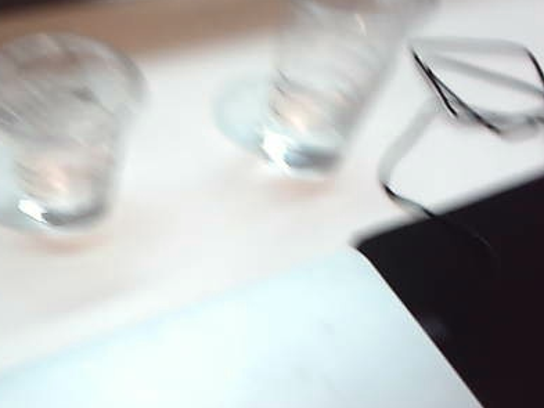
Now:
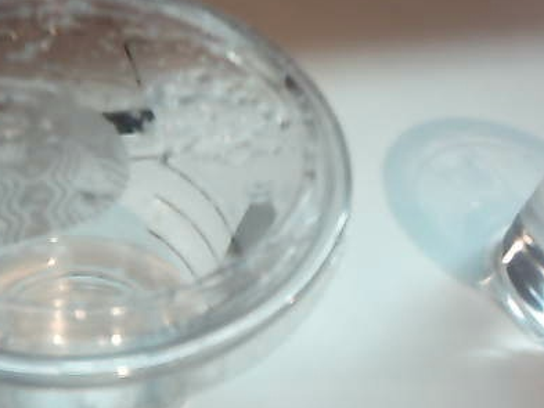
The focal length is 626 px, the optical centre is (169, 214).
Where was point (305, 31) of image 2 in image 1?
[172, 34]
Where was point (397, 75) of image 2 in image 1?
[224, 54]
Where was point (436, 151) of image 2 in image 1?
[240, 92]
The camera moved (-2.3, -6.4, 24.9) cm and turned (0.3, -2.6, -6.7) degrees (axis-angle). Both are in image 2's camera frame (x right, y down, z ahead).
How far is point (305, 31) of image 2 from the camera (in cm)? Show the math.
Same point in image 1: (172, 34)
Lens distortion: small
Corrected for the turn = (172, 34) rotated by (-0.3, 2.6, 6.7) degrees = (221, 40)
Disparity in x = 221 - 305 = -84 px
Pixels from centre = 221 - 169 = 52 px
Depth = (focal length * move right - pixels from centre * move ahead) / disparity = (626 * (-2.3) - 52 * 24.9) / (-84) = (-1439.8 - 1294.8) / (-84) = -2734.6 / (-84) = 32.6 cm
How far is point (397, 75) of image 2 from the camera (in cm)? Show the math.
Same point in image 1: (224, 54)
Lens distortion: small
Corrected for the turn = (224, 54) rotated by (-0.3, 2.6, 6.7) degrees = (271, 66)
Disparity in x = 271 - 397 = -126 px
Pixels from centre = 271 - 169 = 102 px
Depth = (focal length * move right - pixels from centre * move ahead) / disparity = (626 * (-2.3) - 102 * 24.9) / (-126) = (-1439.8 - 2539.8) / (-126) = -3979.6 / (-126) = 31.6 cm
